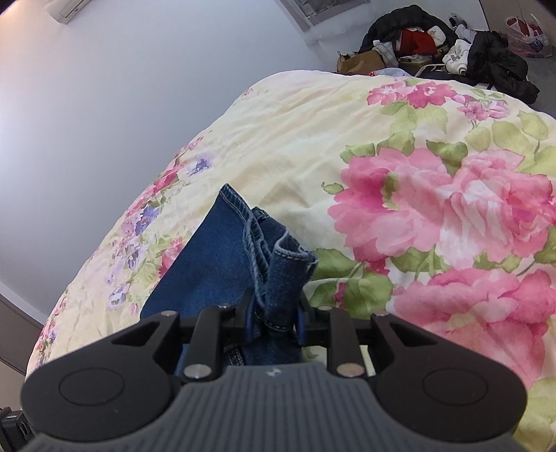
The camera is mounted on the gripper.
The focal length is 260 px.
What's the z-distance of point 449,103 from the camera? Answer: Around 207 mm.
Please report the distance between the lens and point 298,90. Answer: That's 486 mm.
How far away from the viewer does point 446,70 sit? Answer: Maybe 1036 mm.
